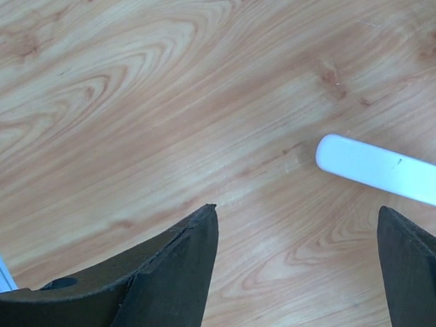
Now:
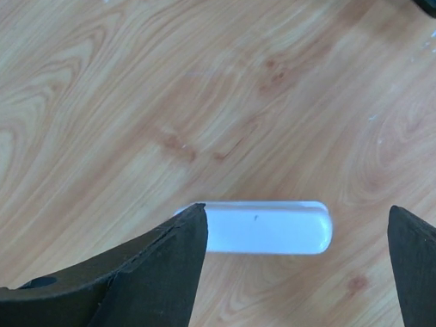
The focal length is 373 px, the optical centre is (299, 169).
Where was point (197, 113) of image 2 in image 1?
[358, 58]
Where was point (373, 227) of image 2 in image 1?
out of view
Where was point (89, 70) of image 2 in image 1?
out of view
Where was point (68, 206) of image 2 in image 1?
[221, 105]
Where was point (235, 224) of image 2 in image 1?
[378, 160]
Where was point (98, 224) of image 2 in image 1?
[242, 128]
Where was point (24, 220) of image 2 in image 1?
[180, 105]
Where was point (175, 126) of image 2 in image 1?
[336, 64]
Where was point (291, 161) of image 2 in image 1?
[426, 126]
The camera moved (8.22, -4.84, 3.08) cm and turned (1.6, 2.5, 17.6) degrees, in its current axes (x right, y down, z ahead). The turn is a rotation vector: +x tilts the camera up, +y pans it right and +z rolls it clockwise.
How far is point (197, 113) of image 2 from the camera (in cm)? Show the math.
Same point in image 1: (358, 58)
Lens distortion: small
Corrected for the turn = (358, 58) rotated by (-1.6, -2.5, -17.6) degrees = (307, 60)
Disparity in x = 307 - 197 = 110 px
Pixels from centre = 307 - 299 = 8 px
Depth = (focal length × move right - pixels from centre × move ahead) / disparity = (373 × 8.22 - 8 × 3.08) / 110 = (3066.06 - 24.64) / 110 = 3041.42 / 110 = 27.6 cm
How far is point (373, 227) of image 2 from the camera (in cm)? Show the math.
Same point in image 1: out of view, so can't triangulate
Estimated depth ≈ 28.2 cm
